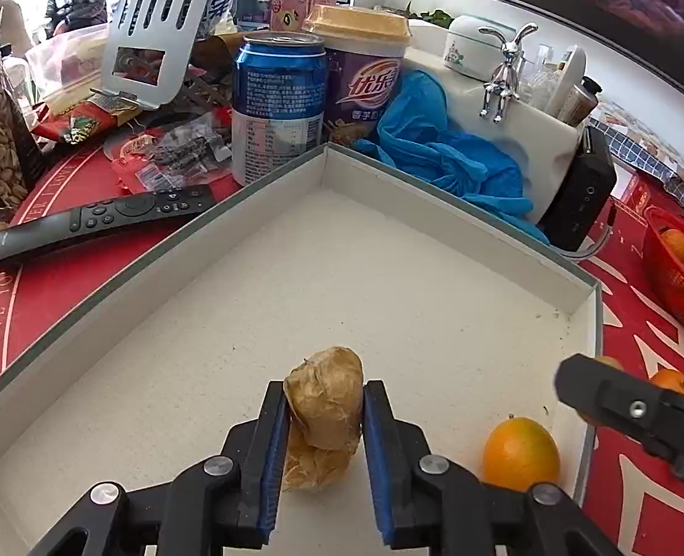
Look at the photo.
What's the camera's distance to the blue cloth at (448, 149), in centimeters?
The blue cloth at (448, 149) sits about 25.2 cm away.
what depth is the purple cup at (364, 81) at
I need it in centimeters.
I'd say 24.3 cm.
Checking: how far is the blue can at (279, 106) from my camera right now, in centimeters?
It's 21.6 cm away.
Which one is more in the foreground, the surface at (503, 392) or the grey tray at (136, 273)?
The grey tray at (136, 273), by the look of it.
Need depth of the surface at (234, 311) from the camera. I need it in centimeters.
Close to 18.0 cm.
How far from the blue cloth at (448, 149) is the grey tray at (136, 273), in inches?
I'd say 8.4 in.
